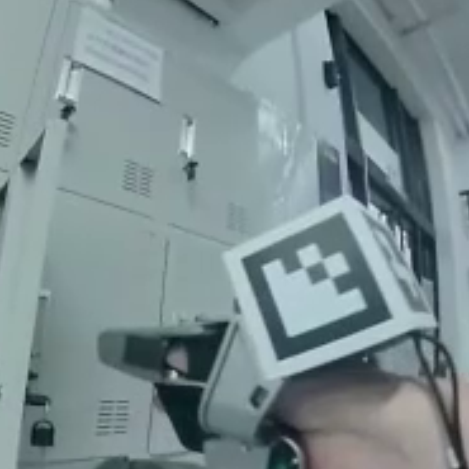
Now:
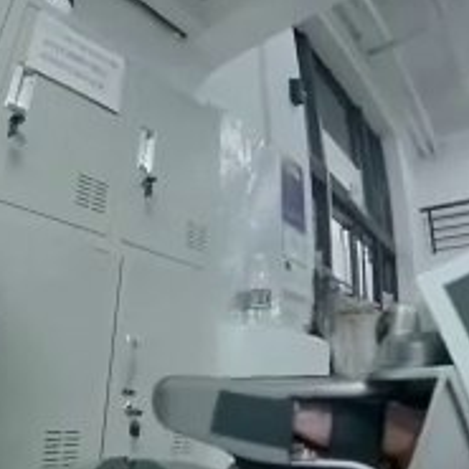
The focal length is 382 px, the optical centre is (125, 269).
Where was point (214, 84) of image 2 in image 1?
[248, 70]
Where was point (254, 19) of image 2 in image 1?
[285, 4]
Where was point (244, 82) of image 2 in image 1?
[278, 66]
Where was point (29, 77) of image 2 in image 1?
[76, 70]
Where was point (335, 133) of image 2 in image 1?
[371, 115]
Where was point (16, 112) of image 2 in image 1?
[67, 104]
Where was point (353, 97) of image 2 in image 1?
[388, 78]
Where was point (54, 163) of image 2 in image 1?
[103, 151]
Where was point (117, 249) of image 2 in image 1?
[163, 231]
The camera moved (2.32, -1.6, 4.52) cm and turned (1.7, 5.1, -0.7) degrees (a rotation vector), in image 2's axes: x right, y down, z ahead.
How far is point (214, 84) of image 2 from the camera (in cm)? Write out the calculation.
In image 1: (248, 70)
Lens distortion: too large to triangulate
Estimated depth ≈ 185.6 cm
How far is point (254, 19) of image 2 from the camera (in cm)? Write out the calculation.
In image 1: (285, 4)
Lens distortion: too large to triangulate
Estimated depth ≈ 149.1 cm
